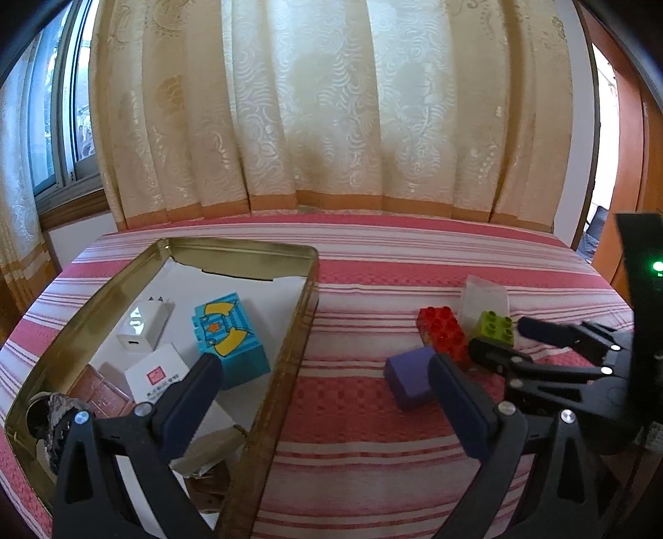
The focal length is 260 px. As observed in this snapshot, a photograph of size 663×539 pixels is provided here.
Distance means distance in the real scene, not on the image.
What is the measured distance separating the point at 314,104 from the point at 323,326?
35.7cm

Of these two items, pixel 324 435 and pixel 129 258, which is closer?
pixel 324 435

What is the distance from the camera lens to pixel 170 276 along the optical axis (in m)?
0.255

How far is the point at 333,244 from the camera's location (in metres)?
0.357

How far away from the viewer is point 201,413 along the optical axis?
0.081 m

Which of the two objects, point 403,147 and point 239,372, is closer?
point 239,372

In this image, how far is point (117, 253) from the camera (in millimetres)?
346

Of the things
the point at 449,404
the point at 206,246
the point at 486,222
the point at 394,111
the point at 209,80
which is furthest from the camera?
the point at 486,222

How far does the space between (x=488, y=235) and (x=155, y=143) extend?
651 mm

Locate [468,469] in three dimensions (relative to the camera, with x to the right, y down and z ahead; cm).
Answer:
(9.2, 11.9, 10.9)

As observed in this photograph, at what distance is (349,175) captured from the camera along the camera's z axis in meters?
0.414

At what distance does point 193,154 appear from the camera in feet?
1.194

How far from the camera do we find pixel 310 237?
374mm

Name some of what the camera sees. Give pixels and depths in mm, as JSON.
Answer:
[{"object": "gold tin tray", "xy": [290, 353], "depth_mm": 146}]

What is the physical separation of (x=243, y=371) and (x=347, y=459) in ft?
0.291

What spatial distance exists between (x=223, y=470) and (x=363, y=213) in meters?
0.442

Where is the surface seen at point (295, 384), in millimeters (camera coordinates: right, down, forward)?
(-21, 72, 172)

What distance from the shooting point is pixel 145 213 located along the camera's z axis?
42.3 cm
